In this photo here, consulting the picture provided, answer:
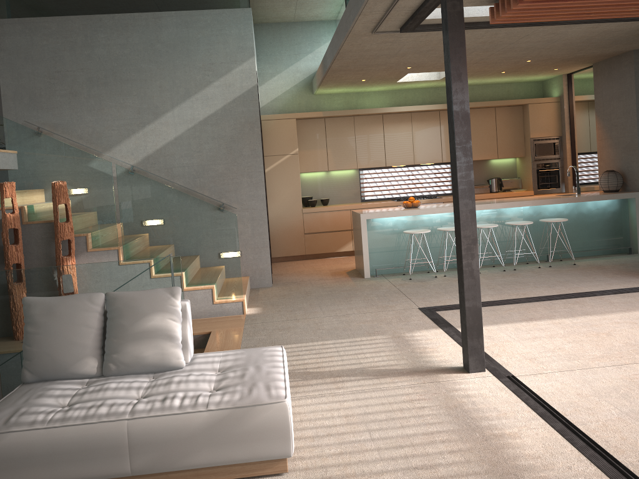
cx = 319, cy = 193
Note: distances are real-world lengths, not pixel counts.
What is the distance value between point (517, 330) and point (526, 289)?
5.15ft

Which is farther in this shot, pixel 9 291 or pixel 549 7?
pixel 549 7

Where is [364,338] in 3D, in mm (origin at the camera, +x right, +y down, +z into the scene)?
(405, 1304, 4931)

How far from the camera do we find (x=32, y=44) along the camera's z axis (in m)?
7.17

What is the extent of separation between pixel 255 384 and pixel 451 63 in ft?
8.16

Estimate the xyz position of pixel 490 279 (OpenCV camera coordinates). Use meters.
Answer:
(2.19, 1.10, 7.04)

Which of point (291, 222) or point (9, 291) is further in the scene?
point (291, 222)

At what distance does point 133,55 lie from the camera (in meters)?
7.29

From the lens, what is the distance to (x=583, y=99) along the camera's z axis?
10.0 m

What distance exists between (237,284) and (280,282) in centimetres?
165

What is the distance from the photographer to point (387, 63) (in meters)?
7.66

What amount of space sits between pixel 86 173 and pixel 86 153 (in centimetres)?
22

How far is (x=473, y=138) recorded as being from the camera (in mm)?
10084

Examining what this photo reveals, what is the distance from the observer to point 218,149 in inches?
293

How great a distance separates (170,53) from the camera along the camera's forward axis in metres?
7.34

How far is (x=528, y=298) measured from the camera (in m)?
5.93

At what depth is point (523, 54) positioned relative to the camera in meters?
7.69

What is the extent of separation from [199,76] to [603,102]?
6.23 m

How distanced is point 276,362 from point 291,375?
3.04ft

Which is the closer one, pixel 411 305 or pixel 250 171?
pixel 411 305

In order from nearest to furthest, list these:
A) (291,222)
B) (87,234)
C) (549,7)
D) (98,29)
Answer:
(549,7) < (87,234) < (98,29) < (291,222)

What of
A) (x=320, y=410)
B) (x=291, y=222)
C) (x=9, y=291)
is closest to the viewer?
(x=320, y=410)

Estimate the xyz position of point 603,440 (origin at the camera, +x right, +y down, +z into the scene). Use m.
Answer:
(1.52, 1.32, 2.94)
